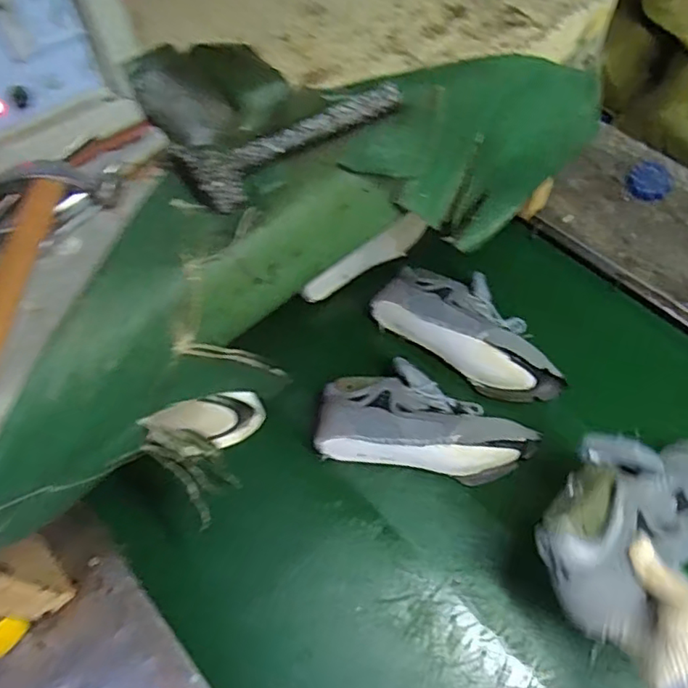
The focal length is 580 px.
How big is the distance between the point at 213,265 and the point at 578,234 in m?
0.654

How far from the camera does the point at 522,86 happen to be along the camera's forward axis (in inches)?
23.38

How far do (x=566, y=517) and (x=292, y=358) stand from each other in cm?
46.8

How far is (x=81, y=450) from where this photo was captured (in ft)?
1.534

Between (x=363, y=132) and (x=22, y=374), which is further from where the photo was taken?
(x=363, y=132)

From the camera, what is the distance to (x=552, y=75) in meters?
0.604

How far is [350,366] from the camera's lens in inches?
36.63

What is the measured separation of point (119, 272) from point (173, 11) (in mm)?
375

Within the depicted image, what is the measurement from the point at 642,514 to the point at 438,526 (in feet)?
0.823

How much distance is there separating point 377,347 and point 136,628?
51.6cm

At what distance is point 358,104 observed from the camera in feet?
1.697

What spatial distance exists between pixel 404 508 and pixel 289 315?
334 mm

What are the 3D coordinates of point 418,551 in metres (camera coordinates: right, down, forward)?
(0.093, 0.260, 0.723)

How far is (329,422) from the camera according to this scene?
0.751m

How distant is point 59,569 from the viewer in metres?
0.665

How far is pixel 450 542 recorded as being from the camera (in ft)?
2.385

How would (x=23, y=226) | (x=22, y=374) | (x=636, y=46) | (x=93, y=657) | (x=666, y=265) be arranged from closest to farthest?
(x=22, y=374) < (x=23, y=226) < (x=93, y=657) < (x=666, y=265) < (x=636, y=46)

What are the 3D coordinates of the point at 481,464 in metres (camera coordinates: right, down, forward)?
(0.181, 0.158, 0.759)

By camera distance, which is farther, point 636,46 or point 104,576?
point 636,46

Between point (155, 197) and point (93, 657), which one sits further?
point (93, 657)

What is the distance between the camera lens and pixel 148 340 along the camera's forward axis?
17.67 inches

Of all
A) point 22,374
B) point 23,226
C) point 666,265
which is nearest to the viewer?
point 22,374

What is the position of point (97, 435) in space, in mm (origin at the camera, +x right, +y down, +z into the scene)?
(-200, 74, 469)
